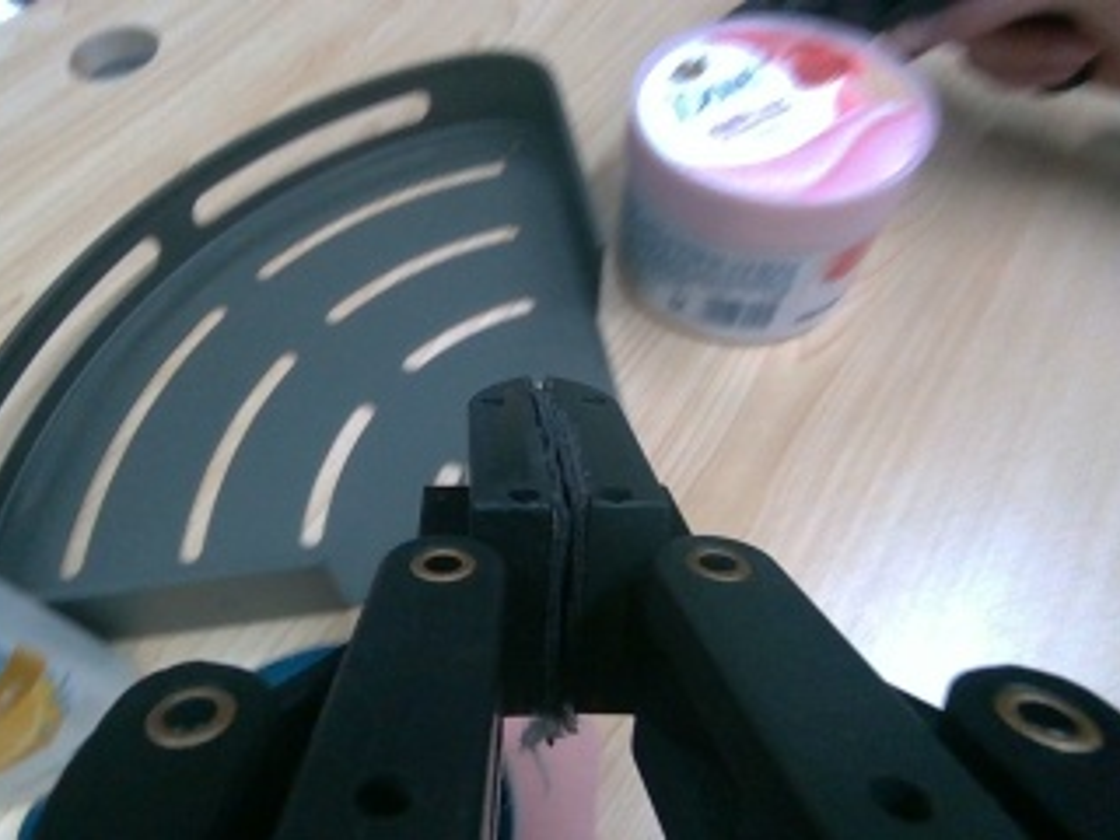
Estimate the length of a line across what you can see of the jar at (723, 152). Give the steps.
Real size ~ 8.7 cm
Edges: (634, 99), (872, 240)
Apparent size = sqrt((872 - 634)**2 + (240 - 99)**2) = 277 px
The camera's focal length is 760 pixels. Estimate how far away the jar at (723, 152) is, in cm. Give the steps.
Depth = focal length * real size / apparent size = 760 * 8.7 / 277 = 23.9 cm
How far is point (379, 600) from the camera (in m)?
0.069
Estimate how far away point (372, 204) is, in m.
0.333
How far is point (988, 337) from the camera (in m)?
0.278
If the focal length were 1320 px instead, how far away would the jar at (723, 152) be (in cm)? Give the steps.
Depth = focal length * real size / apparent size = 1320 * 8.7 / 277 = 41.5 cm
